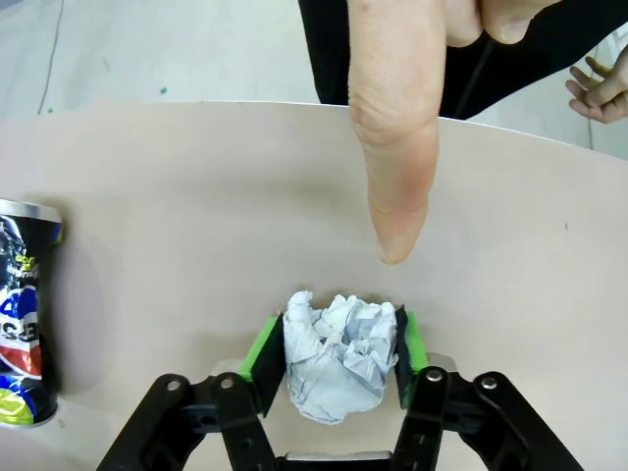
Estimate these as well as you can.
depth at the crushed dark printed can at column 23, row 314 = 12.0 cm.
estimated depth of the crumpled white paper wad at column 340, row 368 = 13.2 cm.
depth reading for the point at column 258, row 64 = 105.0 cm.
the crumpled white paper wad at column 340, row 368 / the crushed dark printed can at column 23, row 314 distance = 14.5 cm.
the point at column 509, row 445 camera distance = 7.6 cm.
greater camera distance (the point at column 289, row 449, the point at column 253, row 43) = The point at column 253, row 43.
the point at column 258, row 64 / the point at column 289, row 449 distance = 113.7 cm.
